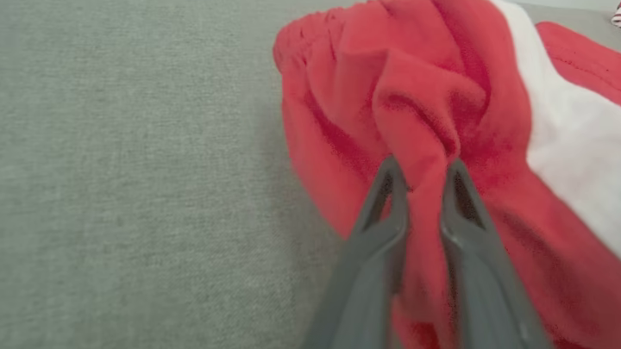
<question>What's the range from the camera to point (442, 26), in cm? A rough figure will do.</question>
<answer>11 cm.</answer>
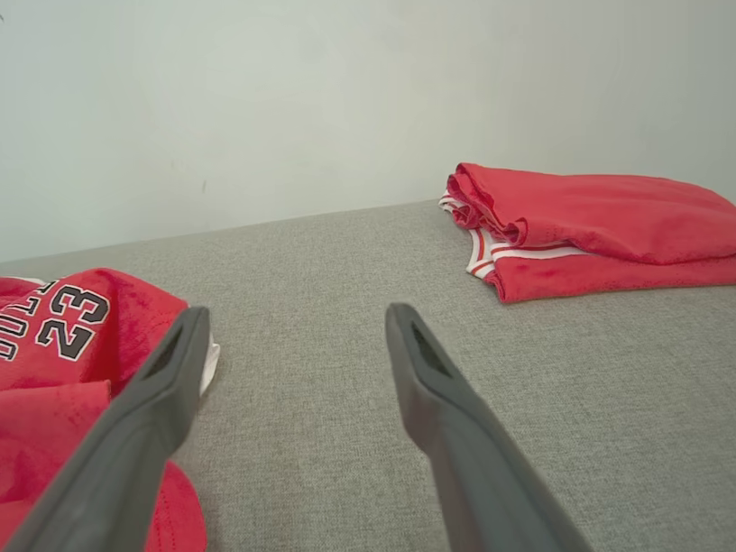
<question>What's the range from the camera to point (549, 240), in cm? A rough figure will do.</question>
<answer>29 cm.</answer>
